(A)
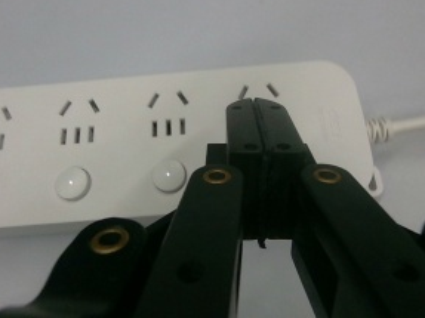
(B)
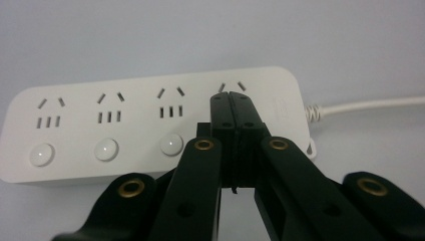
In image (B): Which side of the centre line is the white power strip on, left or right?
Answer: Left
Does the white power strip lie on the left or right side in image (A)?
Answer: Left
